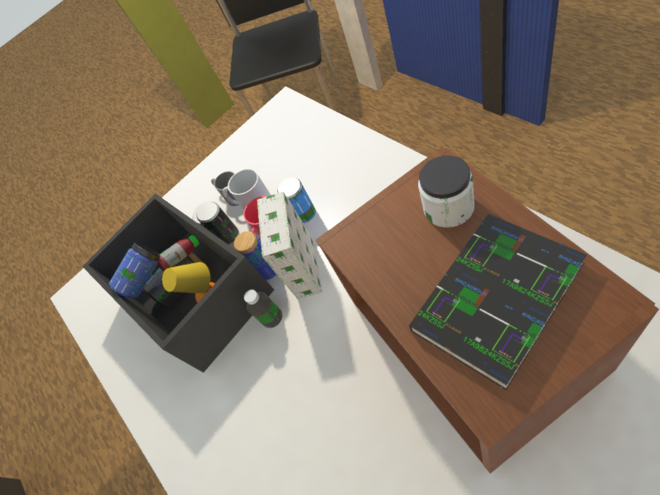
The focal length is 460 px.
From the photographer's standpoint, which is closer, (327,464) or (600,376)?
(600,376)

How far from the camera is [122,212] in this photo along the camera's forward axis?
2582 mm

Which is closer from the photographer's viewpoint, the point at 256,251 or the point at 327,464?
the point at 327,464

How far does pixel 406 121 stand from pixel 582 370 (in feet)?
6.112

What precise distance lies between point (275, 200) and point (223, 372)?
1.395 feet

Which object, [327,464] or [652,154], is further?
[652,154]

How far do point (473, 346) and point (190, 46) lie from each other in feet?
7.662

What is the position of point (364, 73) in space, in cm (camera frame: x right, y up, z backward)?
(18.0, 91.9, -244.1)

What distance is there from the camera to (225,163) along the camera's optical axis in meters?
1.475

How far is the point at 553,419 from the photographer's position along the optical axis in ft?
2.701

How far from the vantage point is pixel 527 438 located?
787 millimetres

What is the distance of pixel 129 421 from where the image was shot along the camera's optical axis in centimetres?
109.9

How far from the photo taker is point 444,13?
196.4 centimetres

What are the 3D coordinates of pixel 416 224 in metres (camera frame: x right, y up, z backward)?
(0.151, 0.040, -0.812)

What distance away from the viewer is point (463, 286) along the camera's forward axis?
2.301ft

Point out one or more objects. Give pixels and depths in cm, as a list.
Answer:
- jar (253, 252): 108.6 cm
- bottle (263, 308): 104.7 cm
- can (298, 198): 116.9 cm
- box (288, 246): 95.9 cm

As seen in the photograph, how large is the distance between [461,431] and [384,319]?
1.006ft

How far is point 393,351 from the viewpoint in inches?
38.70
